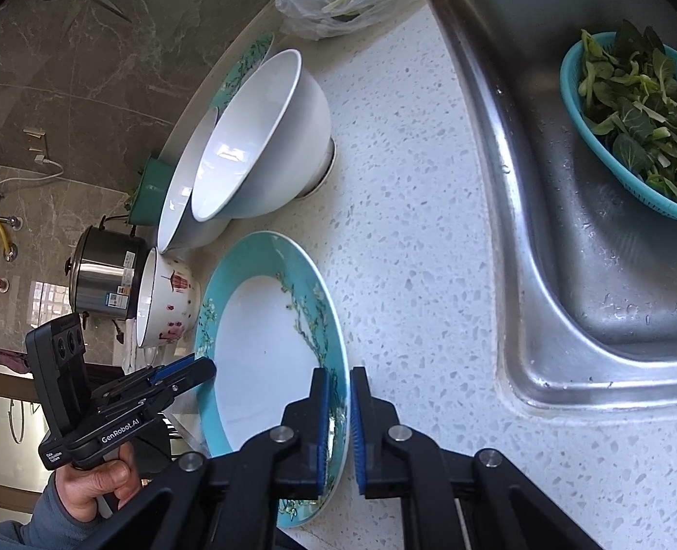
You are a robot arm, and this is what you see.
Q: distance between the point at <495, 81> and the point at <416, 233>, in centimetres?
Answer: 10.8 centimetres
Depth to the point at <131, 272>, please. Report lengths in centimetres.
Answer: 61.3 centimetres
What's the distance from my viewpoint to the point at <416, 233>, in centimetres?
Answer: 12.6 centimetres
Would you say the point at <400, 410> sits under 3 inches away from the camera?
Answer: No
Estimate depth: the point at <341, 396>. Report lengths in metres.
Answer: 0.120 metres
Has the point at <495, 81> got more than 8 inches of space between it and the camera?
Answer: No
